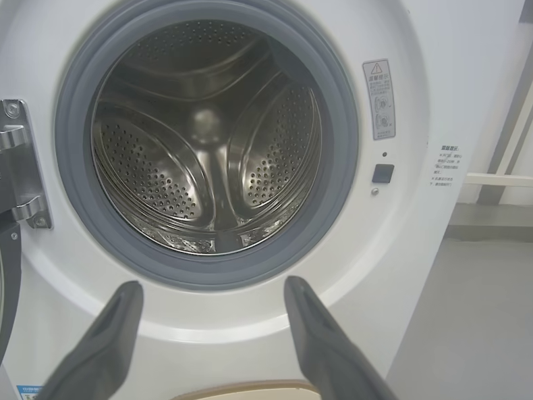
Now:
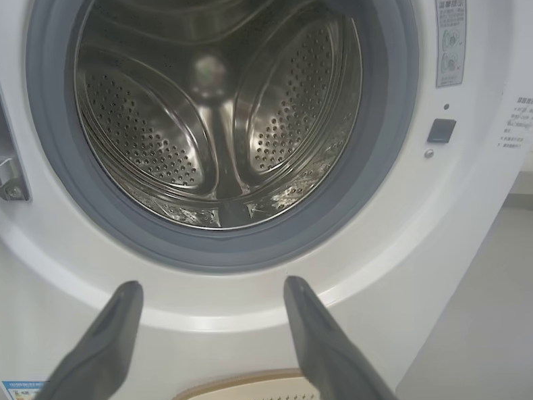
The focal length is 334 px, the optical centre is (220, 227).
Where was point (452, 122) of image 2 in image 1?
[391, 166]
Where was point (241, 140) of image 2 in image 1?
[235, 179]
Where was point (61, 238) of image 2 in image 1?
[75, 259]
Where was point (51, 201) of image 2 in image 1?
[69, 228]
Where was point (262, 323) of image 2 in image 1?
[247, 335]
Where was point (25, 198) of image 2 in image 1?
[48, 226]
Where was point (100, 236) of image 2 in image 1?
[106, 258]
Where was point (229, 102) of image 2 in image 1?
[224, 147]
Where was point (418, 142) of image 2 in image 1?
[365, 183]
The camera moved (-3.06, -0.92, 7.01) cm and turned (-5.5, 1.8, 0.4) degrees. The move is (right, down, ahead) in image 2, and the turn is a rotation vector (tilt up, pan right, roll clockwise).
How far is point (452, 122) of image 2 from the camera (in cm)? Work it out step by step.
Match in image 1: (391, 166)
Lens distortion: too large to triangulate
Depth by eye ≈ 29.4 cm
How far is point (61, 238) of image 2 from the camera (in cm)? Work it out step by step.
Match in image 1: (75, 259)
Lens distortion: small
Without the rotation = (75, 259) rotated by (5.5, -1.8, -0.4) degrees = (63, 228)
Parallax in y = 228 - 238 = -10 px
Pixels from centre = 228 - 227 = 1 px
Depth = (focal length × move down - pixels from centre × move ahead) / parallax = (334 × (-0.92) - 1 × 7.01) / (-10) = (-307.28 - 7.01) / (-10) = -314.29 / (-10) = 31.4 cm
